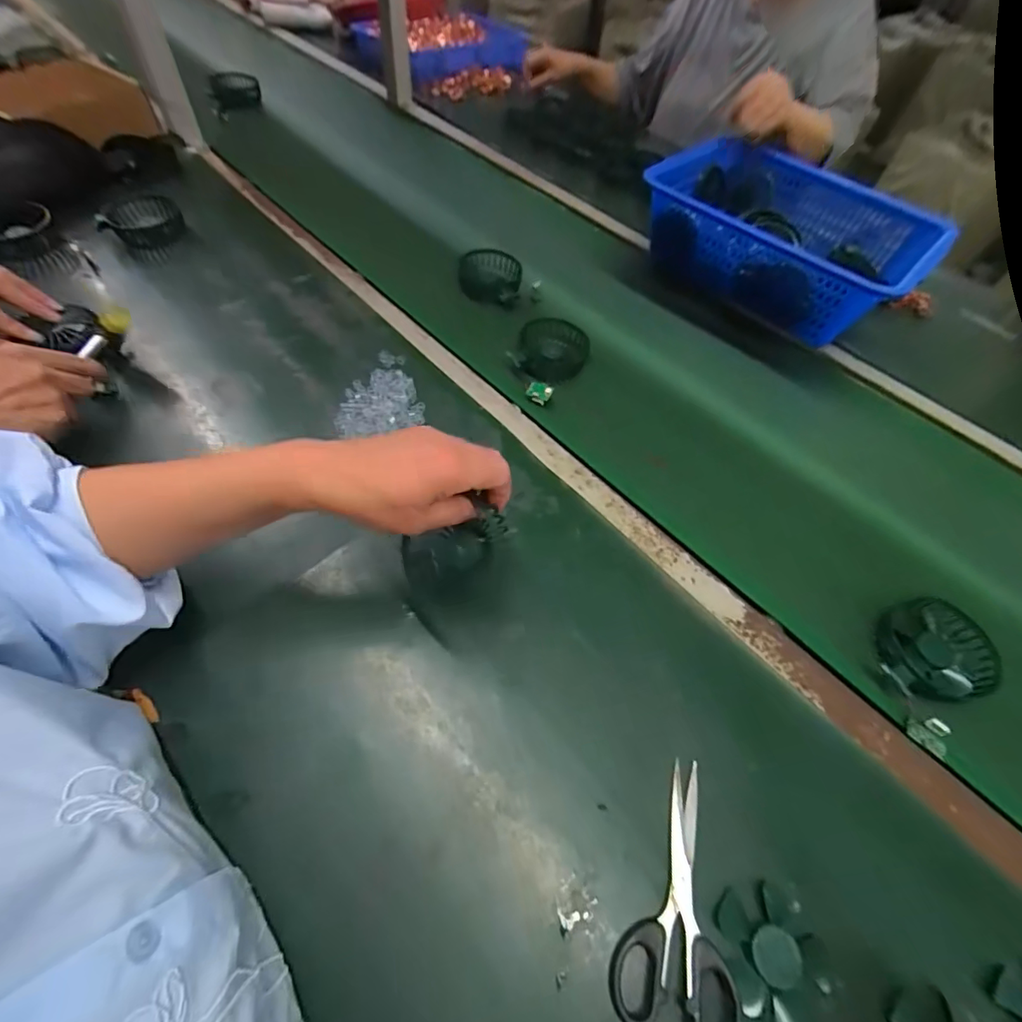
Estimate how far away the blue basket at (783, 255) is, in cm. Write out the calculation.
Opposite edges: (646, 168), (922, 281)
Real span across the line of sight ≈ 44.2 cm
Apparent span = √((922 - 646)² + (281 - 168)²) = 298 px
Focal length ≈ 480 px
Depth = focal length × real span / apparent span = 480 × 44.2 / 298 = 71.2 cm
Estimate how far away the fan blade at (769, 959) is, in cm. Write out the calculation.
Opposite edges: (761, 879), (810, 1021)
Real span across the line of sight ≈ 9.8 cm
Apparent span = √((810 - 761)² + (1021 - 879)²) = 150 px
Depth = focal length × real span / apparent span = 480 × 9.8 / 150 = 31.4 cm
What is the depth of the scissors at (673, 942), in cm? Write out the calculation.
Opposite edges: (676, 759), (724, 1021)
Real span across the line of sight ≈ 18.2 cm
Apparent span = √((724 - 676)² + (1021 - 759)²) = 266 px
Depth = focal length × real span / apparent span = 480 × 18.2 / 266 = 32.8 cm
